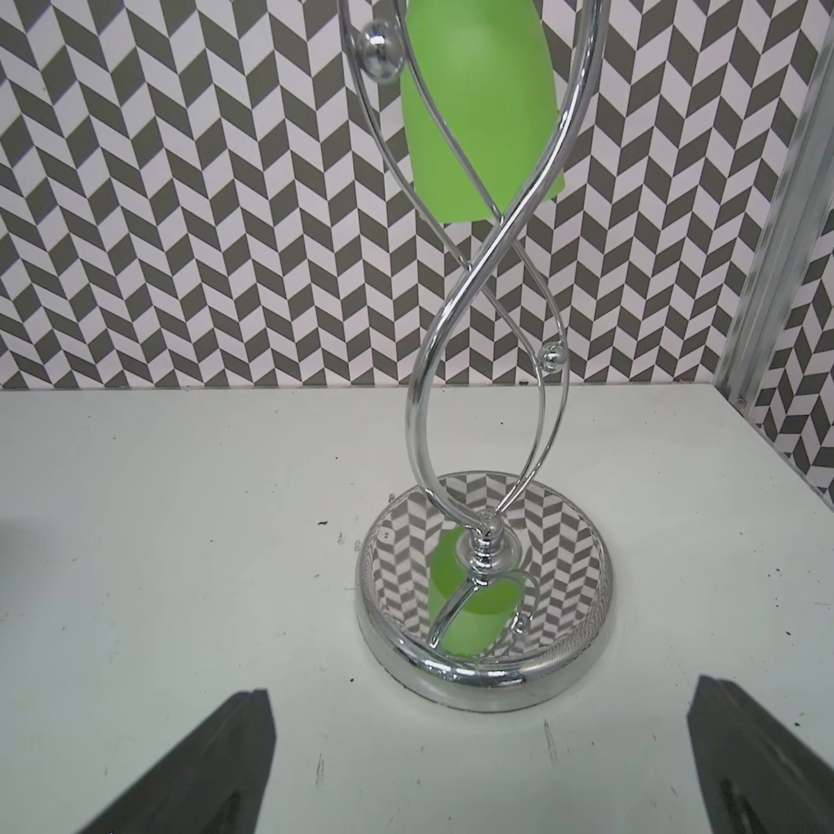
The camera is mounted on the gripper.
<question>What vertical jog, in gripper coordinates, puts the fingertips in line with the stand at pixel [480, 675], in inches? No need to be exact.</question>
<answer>Down by 4 in.</answer>
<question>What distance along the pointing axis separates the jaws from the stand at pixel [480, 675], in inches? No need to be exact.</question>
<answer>3 in.</answer>
